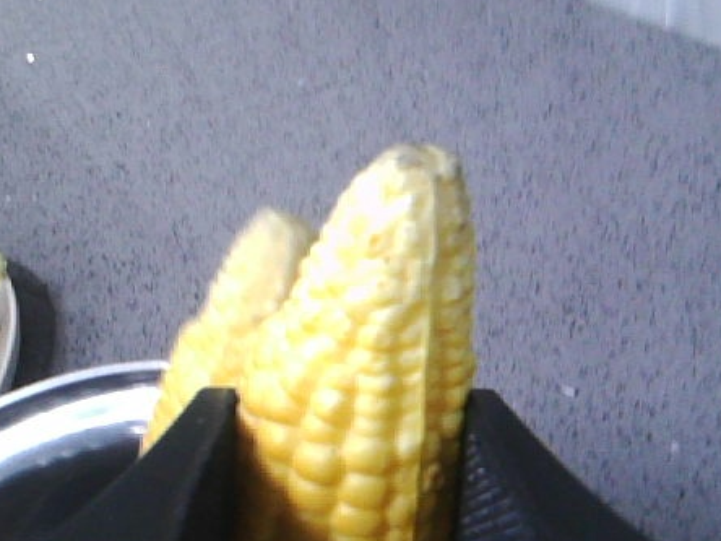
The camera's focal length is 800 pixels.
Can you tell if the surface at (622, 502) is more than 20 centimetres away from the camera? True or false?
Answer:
true
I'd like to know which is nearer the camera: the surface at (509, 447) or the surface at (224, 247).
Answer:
the surface at (509, 447)
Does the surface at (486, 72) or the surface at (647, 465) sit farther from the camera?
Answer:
the surface at (486, 72)
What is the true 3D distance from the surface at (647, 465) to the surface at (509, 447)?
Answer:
23.8 centimetres
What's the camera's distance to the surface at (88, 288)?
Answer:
44.3 centimetres
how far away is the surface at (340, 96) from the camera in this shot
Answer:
47.4 centimetres
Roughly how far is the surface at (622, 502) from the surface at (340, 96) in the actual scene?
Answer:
27.7 centimetres
